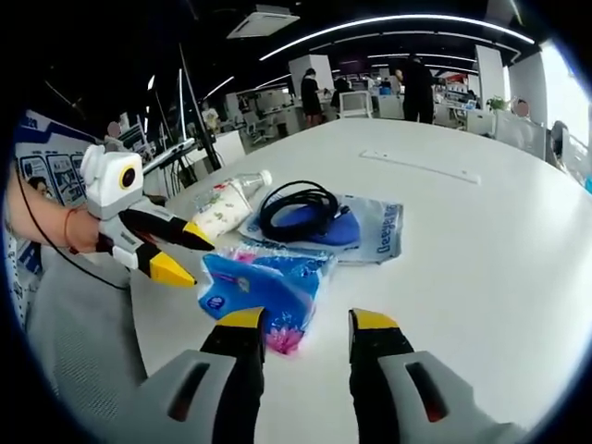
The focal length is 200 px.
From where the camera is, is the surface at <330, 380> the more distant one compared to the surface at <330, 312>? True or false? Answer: False.
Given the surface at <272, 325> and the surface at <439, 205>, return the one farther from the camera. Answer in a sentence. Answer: Of the surface at <272, 325> and the surface at <439, 205>, the one farther from the camera is the surface at <439, 205>.
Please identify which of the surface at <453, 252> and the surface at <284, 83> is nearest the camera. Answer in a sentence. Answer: Between the surface at <453, 252> and the surface at <284, 83>, the one more in the foreground is the surface at <453, 252>.
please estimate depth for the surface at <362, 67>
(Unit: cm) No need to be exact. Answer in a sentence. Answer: The surface at <362, 67> lies at roughly 255 cm from the camera.
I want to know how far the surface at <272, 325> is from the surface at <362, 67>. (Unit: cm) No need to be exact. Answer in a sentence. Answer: The direct distance between the surface at <272, 325> and the surface at <362, 67> works out to 391 cm.
